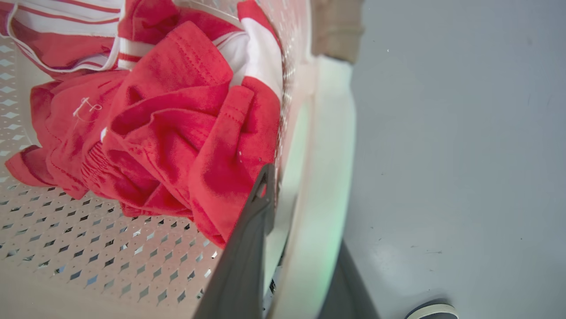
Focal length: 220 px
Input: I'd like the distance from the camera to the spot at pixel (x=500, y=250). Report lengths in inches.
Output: 16.6 inches
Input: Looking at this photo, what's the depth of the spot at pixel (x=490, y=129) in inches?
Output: 14.8 inches
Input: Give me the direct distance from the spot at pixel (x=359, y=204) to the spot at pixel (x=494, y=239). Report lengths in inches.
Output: 11.4 inches
